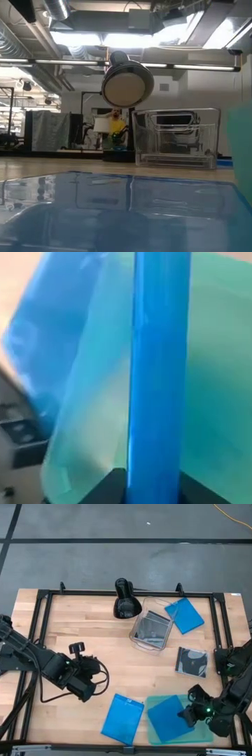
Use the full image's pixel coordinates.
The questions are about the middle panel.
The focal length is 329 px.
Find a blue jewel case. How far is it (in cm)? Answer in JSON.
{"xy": [153, 406], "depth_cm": 8.0}
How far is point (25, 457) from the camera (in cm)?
31.1
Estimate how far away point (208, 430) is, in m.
0.228
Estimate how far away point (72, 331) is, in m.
0.309
